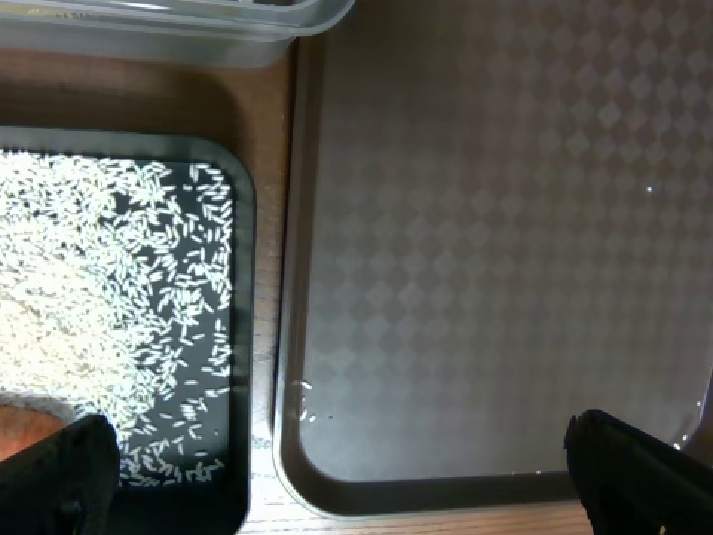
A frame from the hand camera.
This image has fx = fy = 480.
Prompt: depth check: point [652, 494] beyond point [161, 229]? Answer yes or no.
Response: No.

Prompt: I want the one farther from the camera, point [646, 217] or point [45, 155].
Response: Point [646, 217].

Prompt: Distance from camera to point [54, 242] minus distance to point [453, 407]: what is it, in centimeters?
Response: -6.8 cm.

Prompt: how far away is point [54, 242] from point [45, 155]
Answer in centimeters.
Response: 3.9 cm.

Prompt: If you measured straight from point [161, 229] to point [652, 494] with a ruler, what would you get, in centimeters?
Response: 21.1 cm.

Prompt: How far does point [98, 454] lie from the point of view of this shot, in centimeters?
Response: 8.7 cm.

